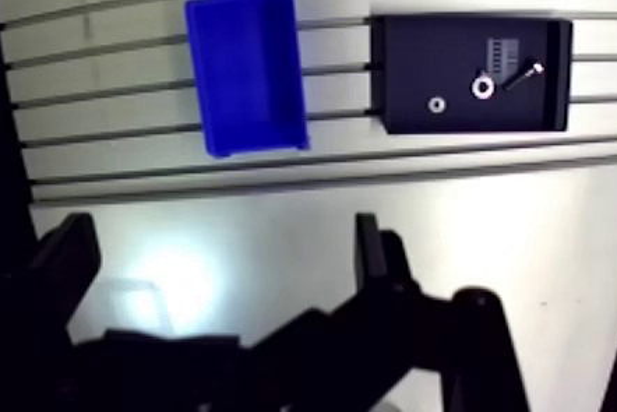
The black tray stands 1.2 inches high.
